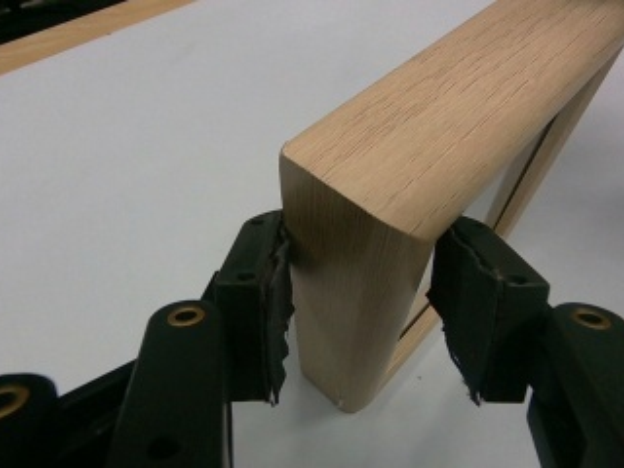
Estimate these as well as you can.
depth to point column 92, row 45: 0.347 m
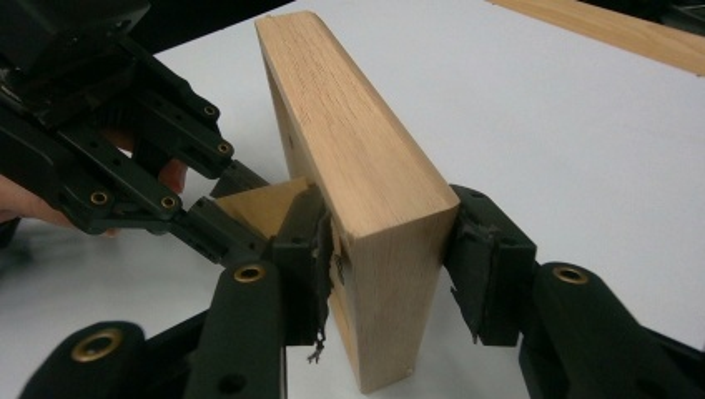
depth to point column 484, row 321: 0.075 m
